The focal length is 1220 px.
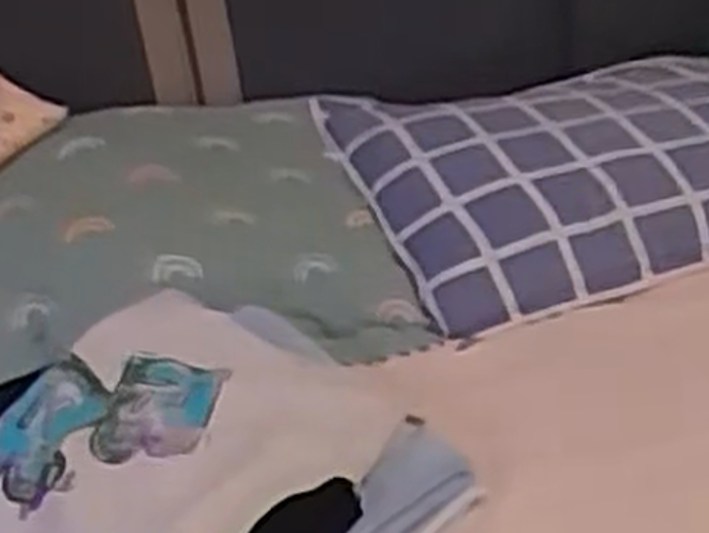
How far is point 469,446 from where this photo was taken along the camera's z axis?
1086mm

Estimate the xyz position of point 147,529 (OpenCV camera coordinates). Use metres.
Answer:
(-0.150, 0.191, 0.885)

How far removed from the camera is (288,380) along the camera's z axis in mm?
1054

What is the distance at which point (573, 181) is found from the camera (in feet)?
4.226

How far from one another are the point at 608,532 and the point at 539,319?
0.879ft

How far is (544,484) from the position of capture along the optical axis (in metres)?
1.052

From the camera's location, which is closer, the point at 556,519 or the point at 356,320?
the point at 556,519

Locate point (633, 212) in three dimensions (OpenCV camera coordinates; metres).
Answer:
(0.285, -0.055, 1.246)

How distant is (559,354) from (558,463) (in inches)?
5.61

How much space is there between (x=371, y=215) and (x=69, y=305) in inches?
12.72

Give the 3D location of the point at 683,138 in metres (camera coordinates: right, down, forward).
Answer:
(0.353, -0.137, 1.309)

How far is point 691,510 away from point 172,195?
59.5 centimetres

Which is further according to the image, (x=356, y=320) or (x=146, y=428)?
(x=356, y=320)

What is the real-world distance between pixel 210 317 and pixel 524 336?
1.039ft

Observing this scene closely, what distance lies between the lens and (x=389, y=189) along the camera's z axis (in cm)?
130.3

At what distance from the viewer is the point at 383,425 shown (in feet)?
3.226

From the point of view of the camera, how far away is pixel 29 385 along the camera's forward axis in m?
1.038

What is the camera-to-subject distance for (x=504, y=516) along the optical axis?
1.014 metres

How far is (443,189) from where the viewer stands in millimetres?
1297

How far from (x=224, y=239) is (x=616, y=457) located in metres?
0.451
